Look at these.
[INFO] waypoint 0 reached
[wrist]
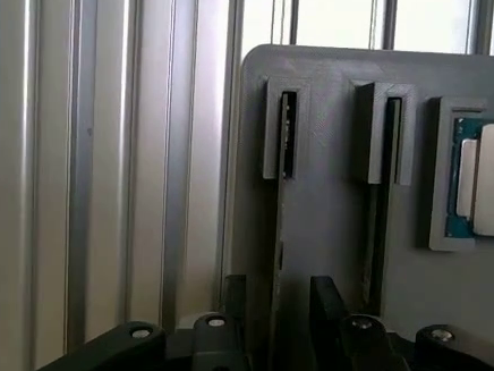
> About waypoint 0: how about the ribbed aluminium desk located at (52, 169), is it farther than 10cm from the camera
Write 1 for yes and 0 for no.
1
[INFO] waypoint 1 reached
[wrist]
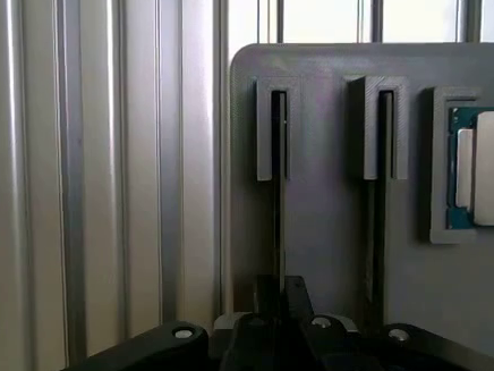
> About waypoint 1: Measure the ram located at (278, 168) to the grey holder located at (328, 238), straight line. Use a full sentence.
The distance from the ram located at (278, 168) to the grey holder located at (328, 238) is 3.9cm.
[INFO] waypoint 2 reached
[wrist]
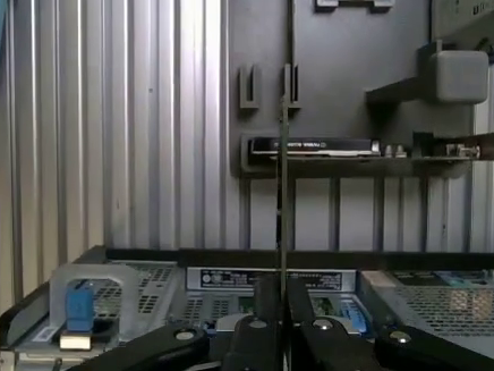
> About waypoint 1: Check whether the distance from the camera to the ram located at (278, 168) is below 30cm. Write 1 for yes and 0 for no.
1
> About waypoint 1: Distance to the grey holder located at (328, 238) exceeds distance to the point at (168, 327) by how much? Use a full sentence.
The additional distance from the camera to the grey holder located at (328, 238), beyond the point at (168, 327), is 7.0cm.
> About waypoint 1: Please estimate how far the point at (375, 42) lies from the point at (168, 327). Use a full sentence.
As the crow flies, the point at (375, 42) to the point at (168, 327) is 13.5cm.
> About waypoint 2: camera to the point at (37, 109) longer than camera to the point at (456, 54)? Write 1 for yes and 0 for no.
1
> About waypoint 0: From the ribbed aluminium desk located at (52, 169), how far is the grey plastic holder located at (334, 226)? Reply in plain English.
Straight-line distance, the ribbed aluminium desk located at (52, 169) to the grey plastic holder located at (334, 226): 11.7cm.
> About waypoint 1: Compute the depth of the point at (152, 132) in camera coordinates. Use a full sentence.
Measured from the camera, the point at (152, 132) is 17.8cm away.
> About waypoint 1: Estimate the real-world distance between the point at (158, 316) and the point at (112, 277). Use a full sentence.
The point at (158, 316) and the point at (112, 277) are 2.5cm apart.
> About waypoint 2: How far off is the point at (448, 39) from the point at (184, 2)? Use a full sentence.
Measured point to point, the point at (184, 2) and the point at (448, 39) are 21.8cm apart.
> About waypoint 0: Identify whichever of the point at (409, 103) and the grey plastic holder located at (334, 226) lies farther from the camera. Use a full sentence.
Ranking the point at (409, 103) and the grey plastic holder located at (334, 226) by depth, the farther comes out as the grey plastic holder located at (334, 226).
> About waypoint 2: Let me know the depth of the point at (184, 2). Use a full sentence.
From the lens, the point at (184, 2) is about 37.3cm away.
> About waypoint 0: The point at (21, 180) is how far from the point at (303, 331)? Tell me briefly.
Straight-line distance, the point at (303, 331) to the point at (21, 180): 13.1cm.
